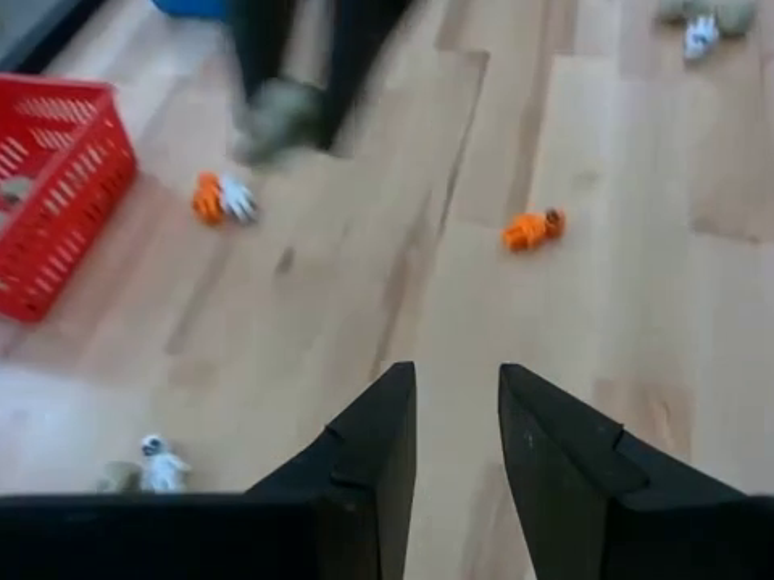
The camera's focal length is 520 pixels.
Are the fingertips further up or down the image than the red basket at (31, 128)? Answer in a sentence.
The fingertips are further down in the image.
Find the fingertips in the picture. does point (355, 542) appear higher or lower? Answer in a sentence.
Point (355, 542) is lower in the picture.
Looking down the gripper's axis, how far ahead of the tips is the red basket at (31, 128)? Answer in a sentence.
The axial distance from the jaws to the red basket at (31, 128) is 0.272 m.
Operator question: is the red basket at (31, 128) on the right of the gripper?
nope
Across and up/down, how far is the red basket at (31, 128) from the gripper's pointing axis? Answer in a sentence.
The alignment correction needed for the red basket at (31, 128) in gripper coordinates is 0.269 m left and 0.042 m up.
